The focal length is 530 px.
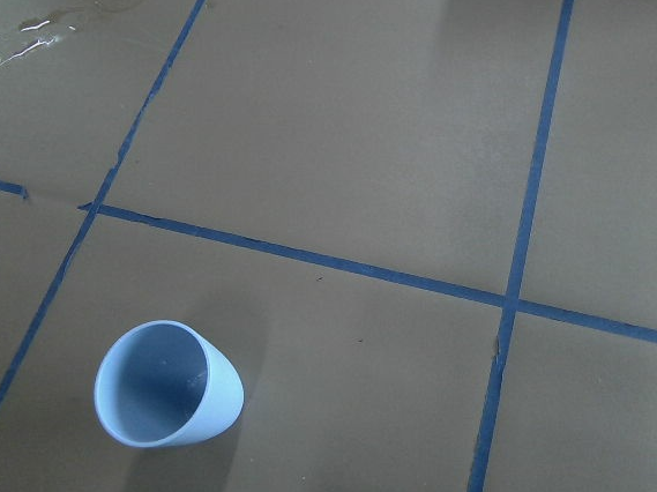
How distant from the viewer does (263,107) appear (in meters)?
0.541

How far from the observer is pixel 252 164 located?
519 millimetres

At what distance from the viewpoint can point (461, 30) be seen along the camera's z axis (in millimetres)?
536

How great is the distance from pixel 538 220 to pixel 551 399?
146mm

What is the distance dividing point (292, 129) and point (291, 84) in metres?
0.055

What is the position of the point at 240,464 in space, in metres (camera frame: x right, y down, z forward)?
(-0.067, 0.168, 0.417)

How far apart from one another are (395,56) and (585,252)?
0.267 m

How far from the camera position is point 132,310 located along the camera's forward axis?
0.482m

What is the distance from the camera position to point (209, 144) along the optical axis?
1.757 ft

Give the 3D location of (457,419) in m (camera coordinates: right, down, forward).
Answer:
(0.097, 0.130, 0.401)

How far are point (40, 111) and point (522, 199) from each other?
0.513 metres

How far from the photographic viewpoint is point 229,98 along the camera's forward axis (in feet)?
1.816

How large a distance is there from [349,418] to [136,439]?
15.5 centimetres

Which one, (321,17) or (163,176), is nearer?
(163,176)

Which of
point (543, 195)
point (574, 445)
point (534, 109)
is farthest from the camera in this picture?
point (534, 109)

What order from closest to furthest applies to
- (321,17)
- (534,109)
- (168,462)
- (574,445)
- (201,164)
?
(574,445), (168,462), (534,109), (201,164), (321,17)

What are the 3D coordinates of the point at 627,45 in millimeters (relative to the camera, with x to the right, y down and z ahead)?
(285, -191, 496)

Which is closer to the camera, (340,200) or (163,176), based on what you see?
(340,200)

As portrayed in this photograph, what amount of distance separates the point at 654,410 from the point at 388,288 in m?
0.214

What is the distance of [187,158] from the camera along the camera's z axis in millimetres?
534

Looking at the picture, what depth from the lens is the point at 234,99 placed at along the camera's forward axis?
1.810ft

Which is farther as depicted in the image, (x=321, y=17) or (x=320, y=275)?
(x=321, y=17)

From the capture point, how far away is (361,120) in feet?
1.692
